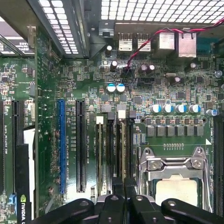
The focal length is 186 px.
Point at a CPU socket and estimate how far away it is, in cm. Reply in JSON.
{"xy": [175, 186], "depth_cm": 18.6}
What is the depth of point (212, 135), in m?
0.196
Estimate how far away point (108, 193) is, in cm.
18.2
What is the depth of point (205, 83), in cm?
19.6
